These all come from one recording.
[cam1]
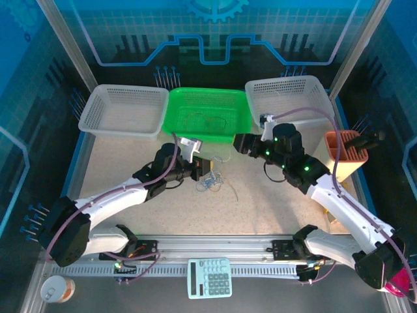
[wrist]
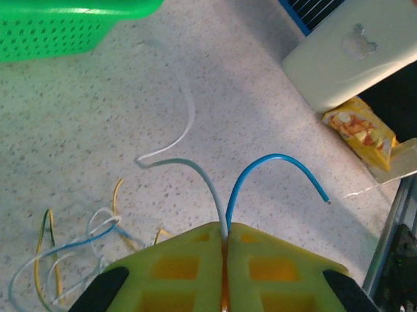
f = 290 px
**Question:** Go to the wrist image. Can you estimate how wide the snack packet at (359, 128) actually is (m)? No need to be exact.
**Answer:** 0.07 metres

